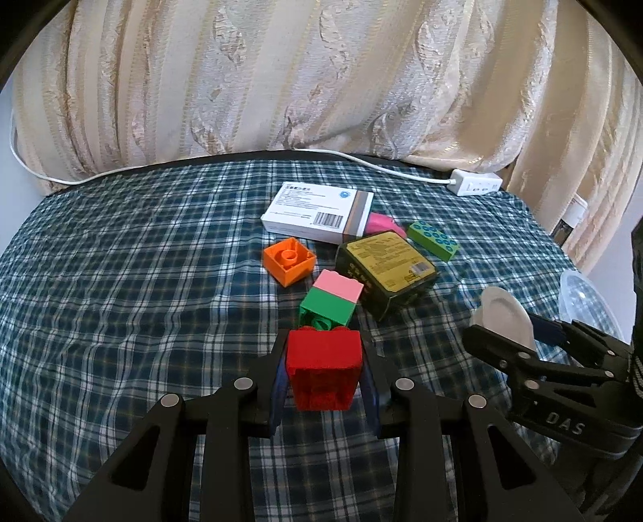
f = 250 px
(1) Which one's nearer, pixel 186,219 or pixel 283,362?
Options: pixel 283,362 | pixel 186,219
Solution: pixel 283,362
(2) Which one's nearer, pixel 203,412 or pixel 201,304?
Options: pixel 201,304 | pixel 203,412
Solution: pixel 203,412
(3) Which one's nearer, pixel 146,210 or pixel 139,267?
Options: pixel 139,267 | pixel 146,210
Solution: pixel 139,267
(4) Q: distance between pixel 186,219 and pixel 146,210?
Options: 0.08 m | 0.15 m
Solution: 0.08 m
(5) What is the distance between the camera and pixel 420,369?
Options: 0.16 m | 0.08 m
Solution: 0.16 m
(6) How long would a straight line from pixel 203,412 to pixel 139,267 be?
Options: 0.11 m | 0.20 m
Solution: 0.20 m
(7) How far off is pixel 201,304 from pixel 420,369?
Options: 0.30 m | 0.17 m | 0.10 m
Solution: 0.17 m
